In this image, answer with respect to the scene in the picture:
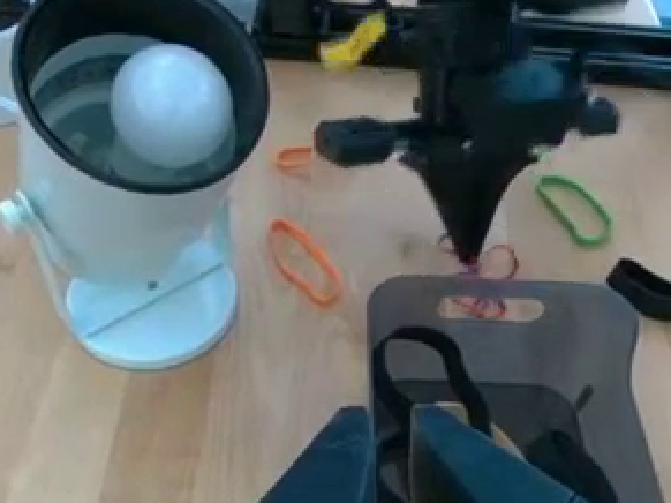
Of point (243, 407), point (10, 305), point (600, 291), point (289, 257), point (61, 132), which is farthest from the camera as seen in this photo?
point (289, 257)

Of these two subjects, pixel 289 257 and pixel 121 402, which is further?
pixel 289 257

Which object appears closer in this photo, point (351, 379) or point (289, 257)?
point (351, 379)

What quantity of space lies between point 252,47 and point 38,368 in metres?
0.223

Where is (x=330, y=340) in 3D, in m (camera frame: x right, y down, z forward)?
(-0.003, 0.055, 0.456)

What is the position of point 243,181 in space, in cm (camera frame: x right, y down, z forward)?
(-6.8, -5.1, 55.3)

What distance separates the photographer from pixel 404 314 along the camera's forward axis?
0.392 metres

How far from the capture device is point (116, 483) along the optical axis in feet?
1.242

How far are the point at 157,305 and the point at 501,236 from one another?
243 millimetres

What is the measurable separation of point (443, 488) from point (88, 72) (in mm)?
313

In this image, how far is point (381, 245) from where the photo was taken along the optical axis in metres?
0.516

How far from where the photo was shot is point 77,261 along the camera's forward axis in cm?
37.5

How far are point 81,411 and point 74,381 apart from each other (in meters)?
0.021

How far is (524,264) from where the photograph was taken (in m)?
0.514

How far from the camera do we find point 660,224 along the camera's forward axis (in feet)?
1.814

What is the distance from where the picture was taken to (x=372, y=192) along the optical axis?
555 mm

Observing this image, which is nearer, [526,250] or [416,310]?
[416,310]

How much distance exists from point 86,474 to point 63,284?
12.3cm

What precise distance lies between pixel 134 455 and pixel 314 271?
170 mm

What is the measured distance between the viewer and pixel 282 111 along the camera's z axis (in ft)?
2.022

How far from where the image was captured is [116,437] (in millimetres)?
398

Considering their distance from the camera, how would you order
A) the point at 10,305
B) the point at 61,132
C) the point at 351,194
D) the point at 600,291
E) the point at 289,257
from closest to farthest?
the point at 61,132 → the point at 600,291 → the point at 10,305 → the point at 289,257 → the point at 351,194

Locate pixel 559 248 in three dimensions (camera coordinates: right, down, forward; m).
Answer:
(0.156, -0.002, 0.527)
